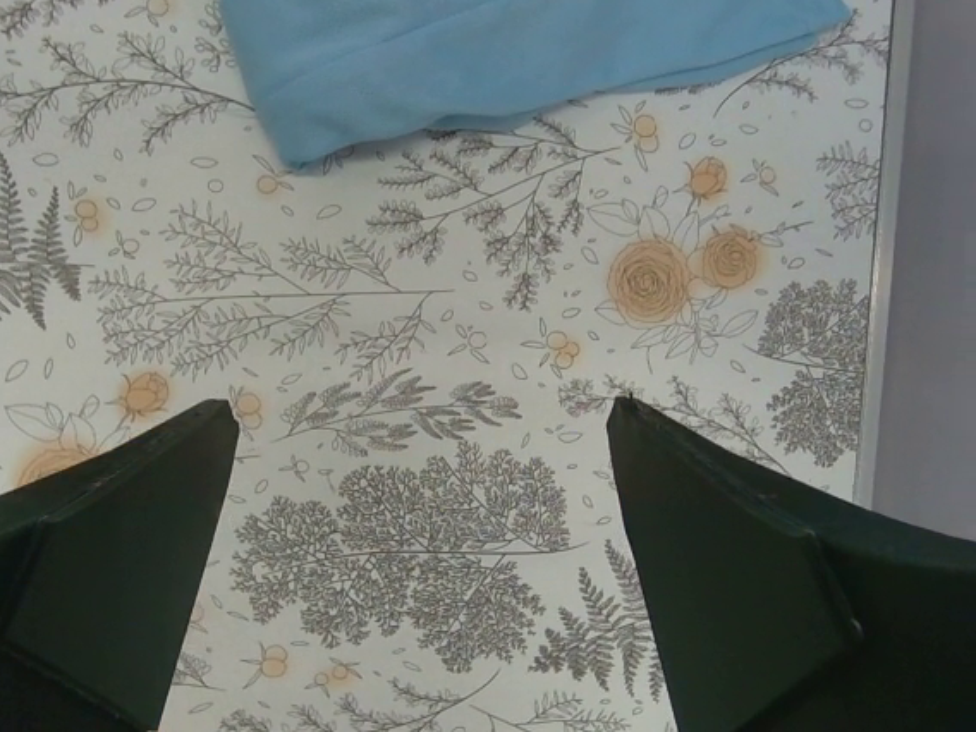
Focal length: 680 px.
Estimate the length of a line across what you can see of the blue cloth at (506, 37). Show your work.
Real span ≈ 26.2 cm
Opposite edges: (229, 37), (815, 37)
Apparent span = 815 - 229 = 586 px
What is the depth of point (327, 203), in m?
0.300
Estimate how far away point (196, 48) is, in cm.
29.2
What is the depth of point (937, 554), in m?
0.066
